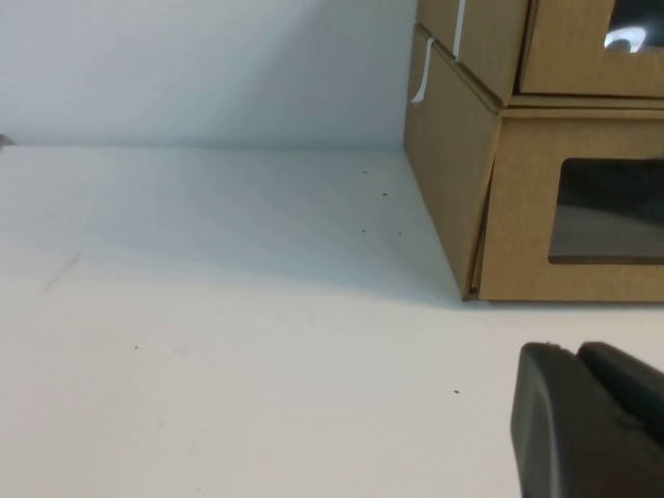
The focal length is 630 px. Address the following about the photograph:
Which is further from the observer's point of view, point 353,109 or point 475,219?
point 353,109

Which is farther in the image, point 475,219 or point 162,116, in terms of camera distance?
point 162,116

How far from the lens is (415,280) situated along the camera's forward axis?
0.499 meters

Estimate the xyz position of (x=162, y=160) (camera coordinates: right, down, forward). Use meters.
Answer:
(-0.189, -0.109, 0.725)

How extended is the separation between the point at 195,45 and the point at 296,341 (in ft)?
1.411

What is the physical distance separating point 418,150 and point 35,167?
16.42 inches

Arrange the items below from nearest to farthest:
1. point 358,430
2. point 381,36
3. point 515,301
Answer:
1. point 358,430
2. point 515,301
3. point 381,36

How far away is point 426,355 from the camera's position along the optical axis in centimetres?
41.5

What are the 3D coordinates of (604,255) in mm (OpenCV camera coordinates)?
(201, 0, 463)

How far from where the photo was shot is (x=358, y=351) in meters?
0.417

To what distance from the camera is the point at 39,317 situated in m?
0.445

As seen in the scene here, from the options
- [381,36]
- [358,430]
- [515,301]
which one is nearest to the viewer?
[358,430]

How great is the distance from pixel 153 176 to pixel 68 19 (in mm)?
198

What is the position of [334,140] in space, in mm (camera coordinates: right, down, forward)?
(9, -140, 771)

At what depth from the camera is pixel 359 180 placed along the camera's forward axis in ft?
2.245

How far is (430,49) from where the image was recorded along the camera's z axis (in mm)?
615

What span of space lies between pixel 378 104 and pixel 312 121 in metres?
0.081

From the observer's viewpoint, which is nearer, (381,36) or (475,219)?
(475,219)

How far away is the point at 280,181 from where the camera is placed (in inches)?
26.66

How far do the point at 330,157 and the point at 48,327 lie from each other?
1.318ft

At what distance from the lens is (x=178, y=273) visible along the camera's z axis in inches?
19.77

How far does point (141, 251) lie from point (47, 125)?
0.317 m

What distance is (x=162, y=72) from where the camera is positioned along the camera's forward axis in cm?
72.5
